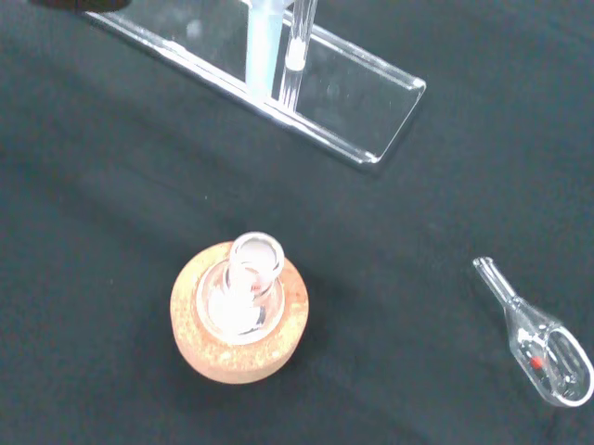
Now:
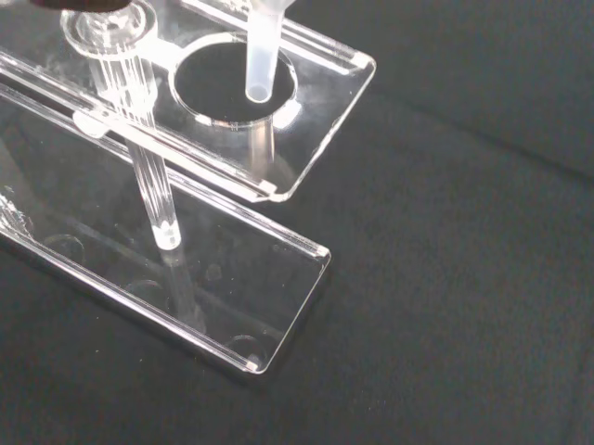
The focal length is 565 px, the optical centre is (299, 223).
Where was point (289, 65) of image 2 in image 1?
out of view
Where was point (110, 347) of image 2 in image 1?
[253, 135]
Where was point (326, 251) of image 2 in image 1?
[421, 83]
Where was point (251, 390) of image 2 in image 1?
[367, 175]
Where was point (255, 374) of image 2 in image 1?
[369, 164]
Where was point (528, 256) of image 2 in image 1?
[583, 104]
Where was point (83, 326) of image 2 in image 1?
[230, 119]
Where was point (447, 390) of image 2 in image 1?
[522, 189]
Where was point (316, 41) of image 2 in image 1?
out of view
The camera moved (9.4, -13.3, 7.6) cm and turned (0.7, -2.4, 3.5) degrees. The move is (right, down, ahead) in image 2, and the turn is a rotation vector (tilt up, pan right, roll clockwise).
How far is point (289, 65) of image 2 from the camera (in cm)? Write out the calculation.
Same point in image 1: out of view, so can't triangulate
Depth by eye ≈ 21.9 cm
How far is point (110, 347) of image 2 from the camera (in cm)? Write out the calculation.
Same point in image 1: (253, 135)
Lens distortion: small
With the camera's turn undone = (253, 135) rotated by (-0.7, 2.4, -3.5) degrees = (272, 145)
Disparity in y = 145 − 347 = -202 px
Pixels from centre = 145 − 223 = -78 px
Depth = (focal length × move down − pixels from centre × move ahead) ÷ disparity = (565 × (-13.3) − (-78) × 7.6) ÷ (-202) = (-7514.5 − (-592.8)) ÷ (-202) = -6921.7 ÷ (-202) = 34.3 cm
